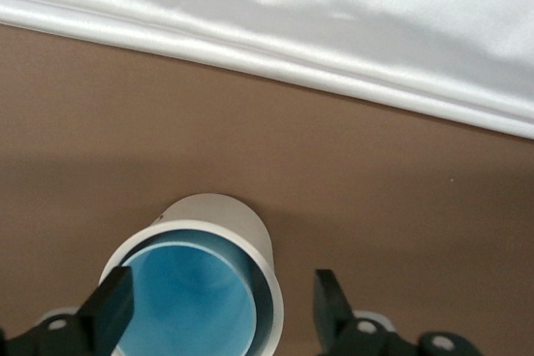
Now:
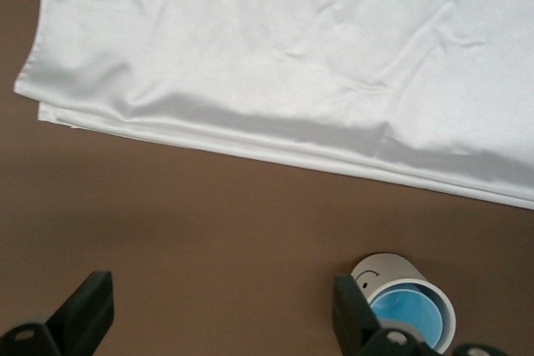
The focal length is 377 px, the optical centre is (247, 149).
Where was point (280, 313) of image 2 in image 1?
[41, 293]
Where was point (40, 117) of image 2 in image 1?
out of view
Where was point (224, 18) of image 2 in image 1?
out of view
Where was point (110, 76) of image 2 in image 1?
out of view
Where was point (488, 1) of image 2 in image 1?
out of view
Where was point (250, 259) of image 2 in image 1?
out of view
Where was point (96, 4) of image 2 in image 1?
out of view
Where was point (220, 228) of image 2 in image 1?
out of view
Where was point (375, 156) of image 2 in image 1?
[194, 18]
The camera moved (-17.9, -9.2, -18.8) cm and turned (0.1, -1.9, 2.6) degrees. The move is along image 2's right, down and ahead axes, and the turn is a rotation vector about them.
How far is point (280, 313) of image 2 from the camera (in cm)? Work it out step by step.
Match in image 1: (41, 293)
Lens distortion: small
Corrected for the turn = (41, 293) rotated by (-0.1, 1.9, -2.6) degrees = (63, 300)
Disparity in x = 63 - 280 = -217 px
Pixels from centre = 63 - 247 = -184 px
Depth = (focal length * move right - pixels from centre * move ahead) / disparity = (377 * (-17.9) - (-184) * (-18.8)) / (-217) = (-6748.3 - 3459.2) / (-217) = -10207.5 / (-217) = 47.0 cm
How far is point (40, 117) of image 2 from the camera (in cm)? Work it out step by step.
Match in image 1: out of view, so can't triangulate
Depth by eye ≈ 46.9 cm
